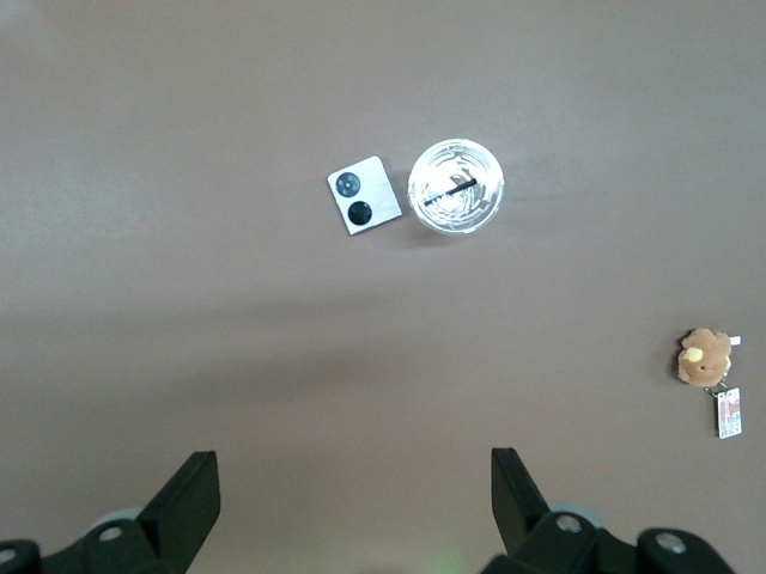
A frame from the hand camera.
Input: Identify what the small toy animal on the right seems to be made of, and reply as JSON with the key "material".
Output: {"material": "plush fabric"}
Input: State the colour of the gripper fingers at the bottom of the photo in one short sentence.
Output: The gripper fingers are black.
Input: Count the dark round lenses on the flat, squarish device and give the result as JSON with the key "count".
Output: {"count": 2}
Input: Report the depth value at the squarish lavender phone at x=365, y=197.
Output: The photo places the squarish lavender phone at x=365, y=197 at a depth of 24.3 in.
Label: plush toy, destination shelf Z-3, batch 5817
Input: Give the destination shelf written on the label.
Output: Shelf Z-3
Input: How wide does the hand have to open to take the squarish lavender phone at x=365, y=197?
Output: Side to side, the width of the squarish lavender phone at x=365, y=197 is about 2.9 in.
